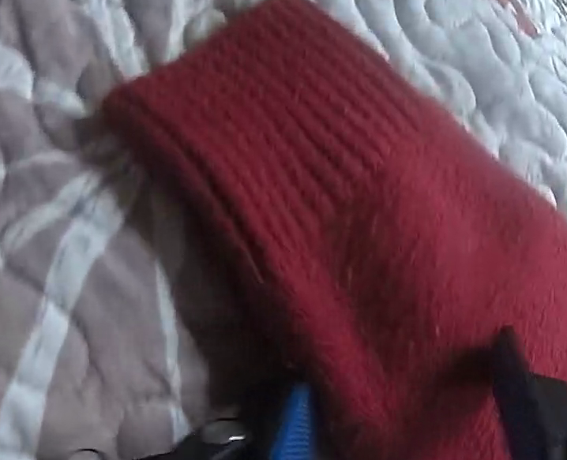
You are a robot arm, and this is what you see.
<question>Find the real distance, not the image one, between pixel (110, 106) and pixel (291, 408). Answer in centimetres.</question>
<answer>It comes to 8.2 centimetres.</answer>
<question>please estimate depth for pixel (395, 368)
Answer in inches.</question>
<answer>The depth is 4.3 inches.</answer>
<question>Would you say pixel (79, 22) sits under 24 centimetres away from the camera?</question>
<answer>Yes</answer>
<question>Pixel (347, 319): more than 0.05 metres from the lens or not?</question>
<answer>Yes</answer>
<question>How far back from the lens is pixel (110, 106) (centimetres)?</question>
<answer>About 11.5 centimetres from the camera.</answer>
